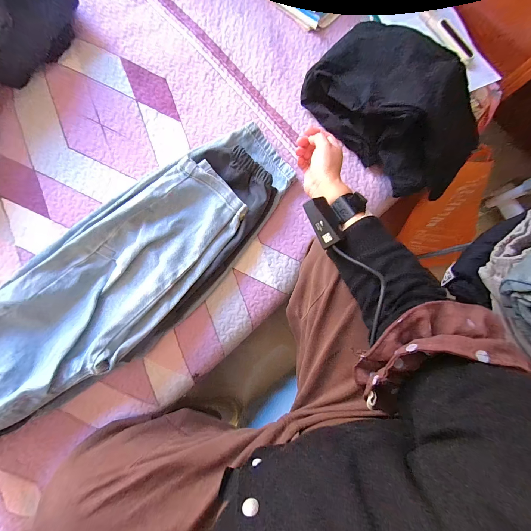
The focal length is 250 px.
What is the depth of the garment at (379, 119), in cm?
49.5
